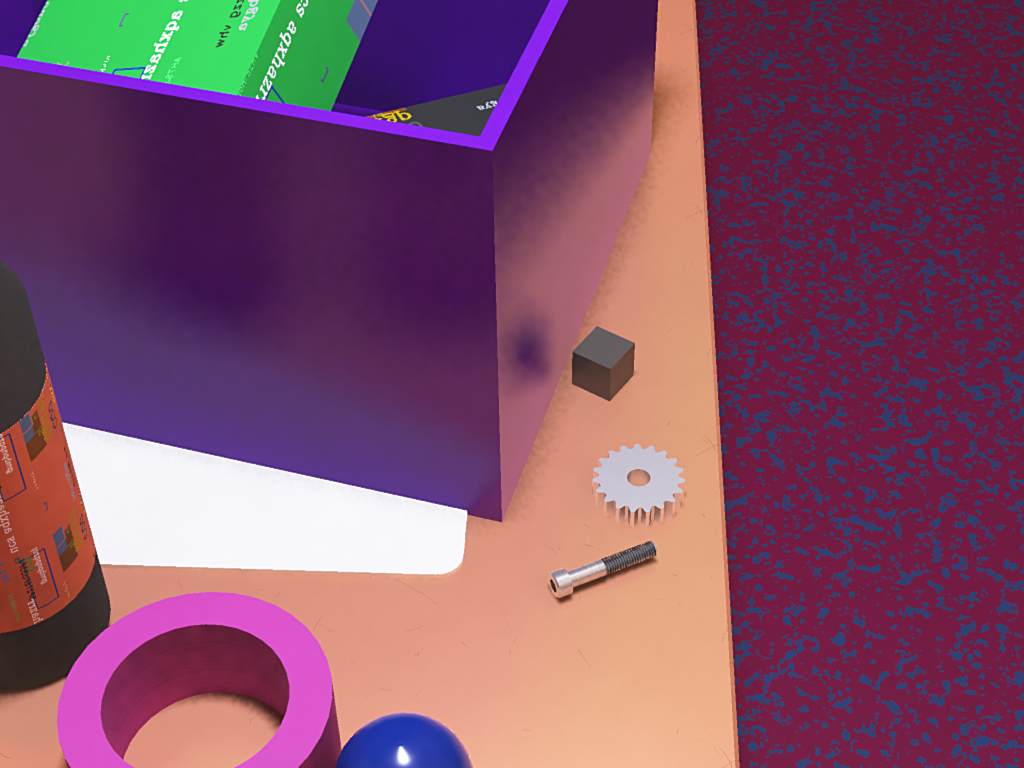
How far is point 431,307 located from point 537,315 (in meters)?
0.09

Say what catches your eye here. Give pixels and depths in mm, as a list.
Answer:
- block [603, 363]: 898 mm

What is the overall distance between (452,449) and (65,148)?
0.716 ft

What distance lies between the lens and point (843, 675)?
1.71 metres

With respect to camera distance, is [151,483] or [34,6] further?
[34,6]

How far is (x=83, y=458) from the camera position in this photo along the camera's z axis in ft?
2.90

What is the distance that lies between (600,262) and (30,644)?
0.37m

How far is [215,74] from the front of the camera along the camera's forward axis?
2.687 ft

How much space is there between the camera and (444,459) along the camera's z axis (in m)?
0.83

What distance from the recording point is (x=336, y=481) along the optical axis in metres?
0.87

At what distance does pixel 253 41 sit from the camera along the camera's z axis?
0.82 metres

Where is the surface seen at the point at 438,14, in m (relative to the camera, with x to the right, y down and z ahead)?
(-0.042, -0.211, 1.026)

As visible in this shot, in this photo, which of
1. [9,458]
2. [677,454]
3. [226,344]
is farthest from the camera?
[677,454]

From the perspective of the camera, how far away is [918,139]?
2.30 meters

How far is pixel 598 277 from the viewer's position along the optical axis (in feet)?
3.19

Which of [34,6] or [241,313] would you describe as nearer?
[241,313]

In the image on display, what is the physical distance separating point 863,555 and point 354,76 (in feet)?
3.06

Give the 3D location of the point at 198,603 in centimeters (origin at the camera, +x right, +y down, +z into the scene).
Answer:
(-13.3, 9.3, 76.0)
